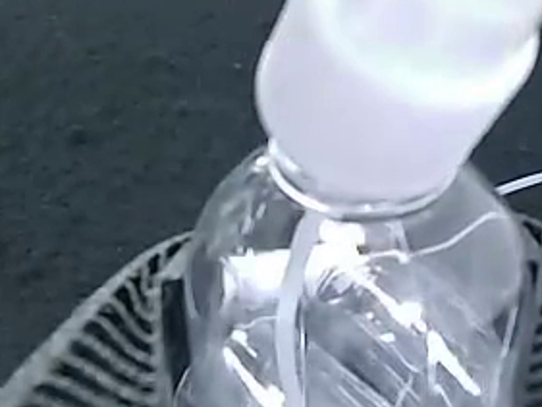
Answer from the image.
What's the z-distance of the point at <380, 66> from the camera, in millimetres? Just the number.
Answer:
90
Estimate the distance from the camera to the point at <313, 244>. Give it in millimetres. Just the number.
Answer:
106
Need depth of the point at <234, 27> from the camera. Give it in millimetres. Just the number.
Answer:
395
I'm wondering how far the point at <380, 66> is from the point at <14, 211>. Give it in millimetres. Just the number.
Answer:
261
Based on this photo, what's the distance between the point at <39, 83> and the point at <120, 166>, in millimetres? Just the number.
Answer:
62
